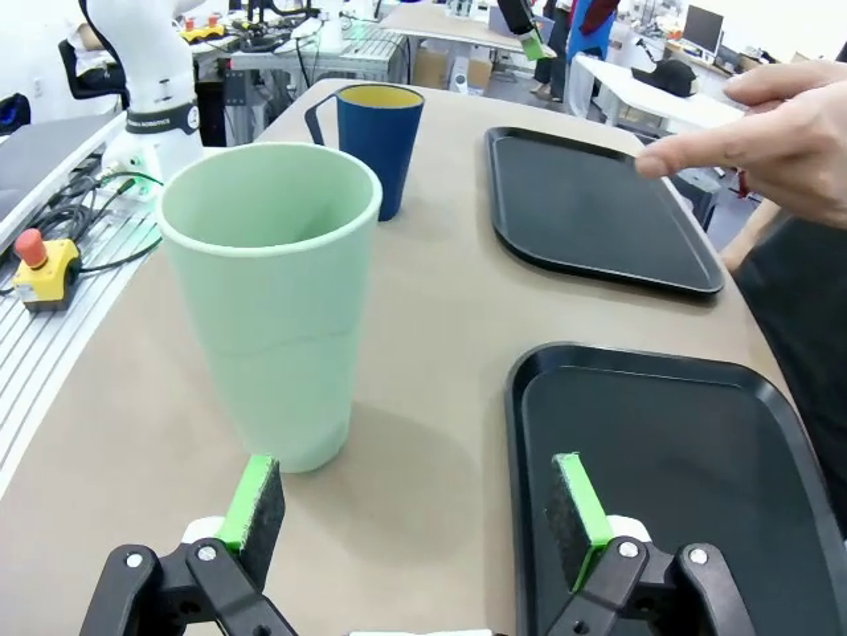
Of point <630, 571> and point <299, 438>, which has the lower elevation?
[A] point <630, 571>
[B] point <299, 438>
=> B
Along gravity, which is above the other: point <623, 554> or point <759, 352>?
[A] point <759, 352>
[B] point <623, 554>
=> B
